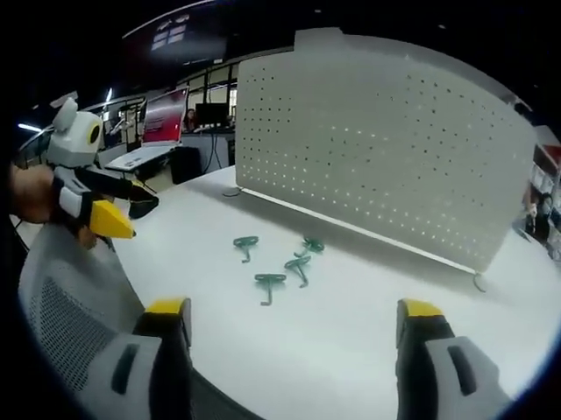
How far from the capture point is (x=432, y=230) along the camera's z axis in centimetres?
29.4

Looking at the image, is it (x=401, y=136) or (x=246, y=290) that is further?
(x=401, y=136)

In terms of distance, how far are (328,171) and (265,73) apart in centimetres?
27.4

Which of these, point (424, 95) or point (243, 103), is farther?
point (243, 103)

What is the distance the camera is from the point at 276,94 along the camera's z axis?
347 mm

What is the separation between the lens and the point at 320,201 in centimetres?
40.9

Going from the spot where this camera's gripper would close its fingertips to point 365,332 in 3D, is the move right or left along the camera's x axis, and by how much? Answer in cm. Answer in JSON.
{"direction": "right", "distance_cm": 8.4}

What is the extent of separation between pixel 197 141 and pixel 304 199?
2426 mm

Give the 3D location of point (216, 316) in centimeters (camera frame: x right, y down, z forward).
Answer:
(-9.5, 12.9, 19.6)

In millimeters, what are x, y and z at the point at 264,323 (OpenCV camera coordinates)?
(-33, 133, 198)

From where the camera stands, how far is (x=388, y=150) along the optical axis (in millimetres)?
288

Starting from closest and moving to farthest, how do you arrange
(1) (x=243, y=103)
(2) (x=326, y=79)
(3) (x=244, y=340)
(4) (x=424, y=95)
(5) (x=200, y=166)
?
1. (3) (x=244, y=340)
2. (4) (x=424, y=95)
3. (2) (x=326, y=79)
4. (1) (x=243, y=103)
5. (5) (x=200, y=166)

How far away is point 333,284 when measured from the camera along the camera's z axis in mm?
259

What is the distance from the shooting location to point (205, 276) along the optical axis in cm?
25.1

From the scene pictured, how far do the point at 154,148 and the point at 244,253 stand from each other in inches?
26.50

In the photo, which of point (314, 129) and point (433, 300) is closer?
point (433, 300)

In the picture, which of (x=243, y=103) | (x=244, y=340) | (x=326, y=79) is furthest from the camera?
(x=243, y=103)

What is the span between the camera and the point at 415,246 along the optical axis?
0.327m

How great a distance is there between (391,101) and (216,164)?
2.369 metres

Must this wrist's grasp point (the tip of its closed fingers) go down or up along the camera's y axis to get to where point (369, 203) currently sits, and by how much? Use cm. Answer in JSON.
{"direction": "up", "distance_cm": 7.9}

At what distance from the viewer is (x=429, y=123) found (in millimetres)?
225

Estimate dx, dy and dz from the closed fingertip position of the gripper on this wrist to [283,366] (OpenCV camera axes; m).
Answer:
(-0.020, 0.108, 0.023)

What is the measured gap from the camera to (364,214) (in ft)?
1.199

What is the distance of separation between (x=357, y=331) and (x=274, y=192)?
36.4 cm

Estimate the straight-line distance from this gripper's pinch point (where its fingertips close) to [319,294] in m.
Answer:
0.133

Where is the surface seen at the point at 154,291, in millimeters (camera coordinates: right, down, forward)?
(-204, 115, 203)

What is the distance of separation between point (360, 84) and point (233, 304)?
1.346 feet
